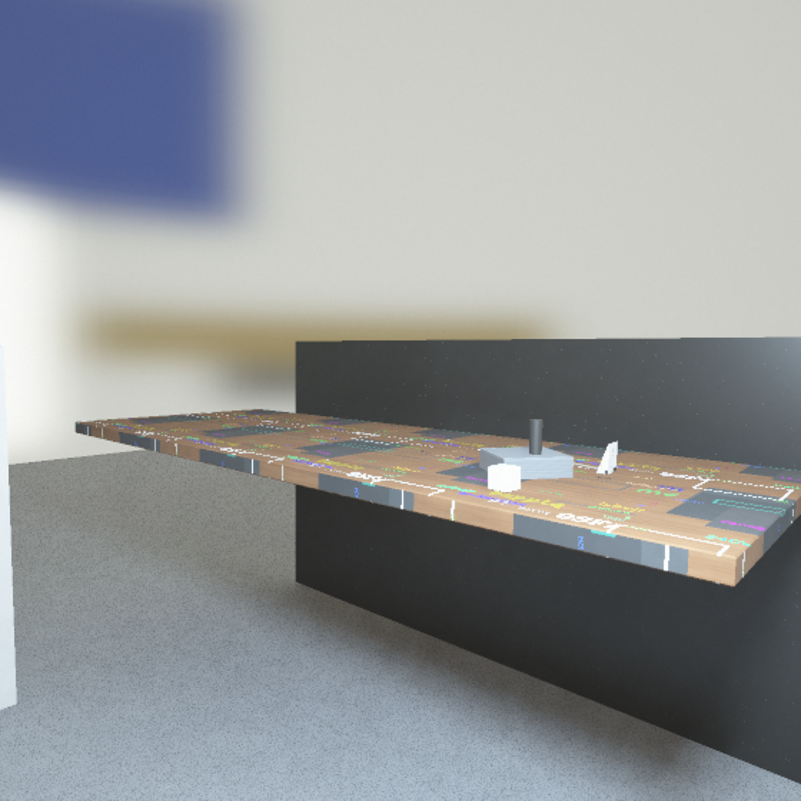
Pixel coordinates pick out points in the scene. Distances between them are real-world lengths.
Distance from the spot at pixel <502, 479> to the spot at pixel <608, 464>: 236mm
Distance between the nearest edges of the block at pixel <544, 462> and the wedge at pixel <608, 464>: 58mm
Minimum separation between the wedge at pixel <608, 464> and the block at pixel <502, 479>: 197mm
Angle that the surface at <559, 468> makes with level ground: 90°
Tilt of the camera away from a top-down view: 86°
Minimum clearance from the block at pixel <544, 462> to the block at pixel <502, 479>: 42mm
